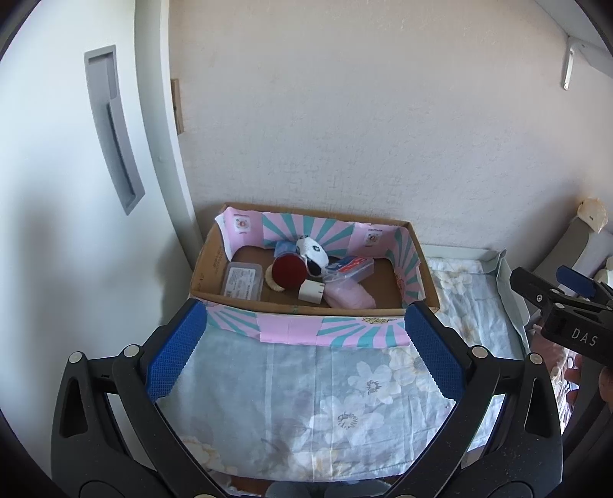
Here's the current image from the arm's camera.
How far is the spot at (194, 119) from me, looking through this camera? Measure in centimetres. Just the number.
24.9
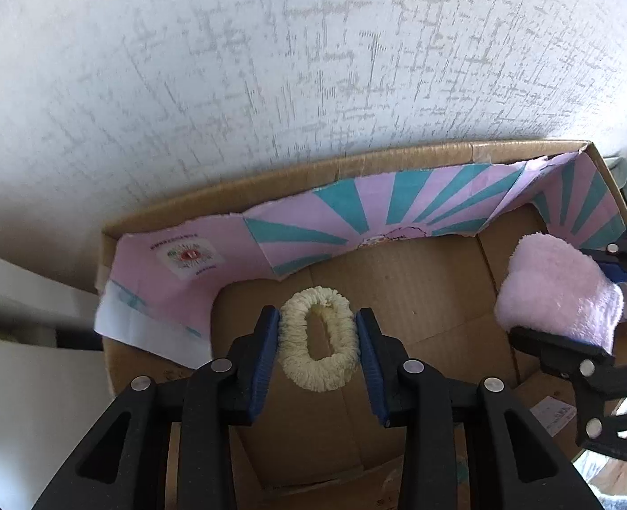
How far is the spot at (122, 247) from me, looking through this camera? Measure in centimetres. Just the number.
9.4
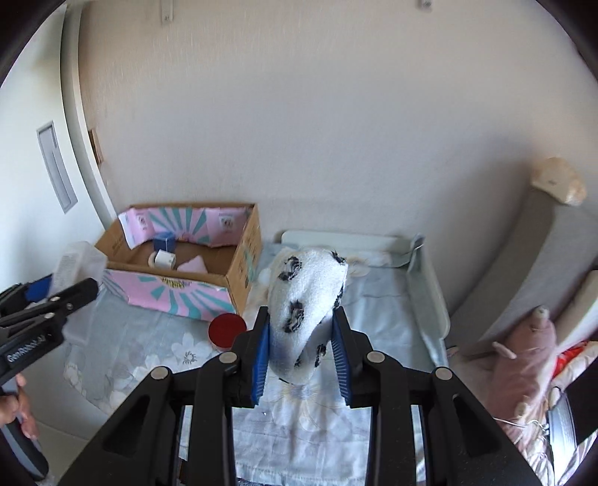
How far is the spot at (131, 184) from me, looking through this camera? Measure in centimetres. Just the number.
37.4
